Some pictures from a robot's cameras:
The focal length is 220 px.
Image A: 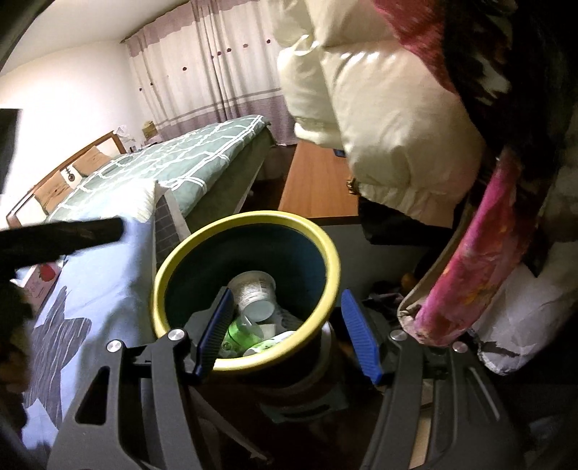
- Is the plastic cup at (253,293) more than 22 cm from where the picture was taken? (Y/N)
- Y
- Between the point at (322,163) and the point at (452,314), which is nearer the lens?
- The point at (452,314)
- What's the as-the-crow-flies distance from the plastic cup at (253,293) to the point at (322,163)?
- 54.4 cm
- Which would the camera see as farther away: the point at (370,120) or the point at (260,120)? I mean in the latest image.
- The point at (260,120)
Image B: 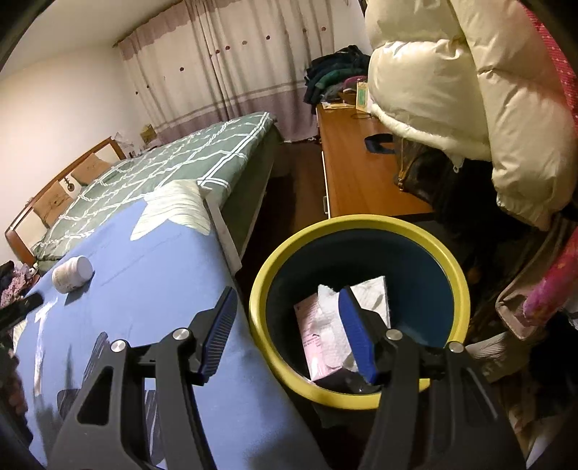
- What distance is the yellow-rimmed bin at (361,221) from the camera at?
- 27.9 cm
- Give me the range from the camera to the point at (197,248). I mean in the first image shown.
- 31.4 cm
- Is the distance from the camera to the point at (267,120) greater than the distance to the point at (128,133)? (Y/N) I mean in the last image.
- N
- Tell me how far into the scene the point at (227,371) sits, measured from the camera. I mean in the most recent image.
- 12.7 cm
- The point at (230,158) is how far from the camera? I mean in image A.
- 114.5 cm
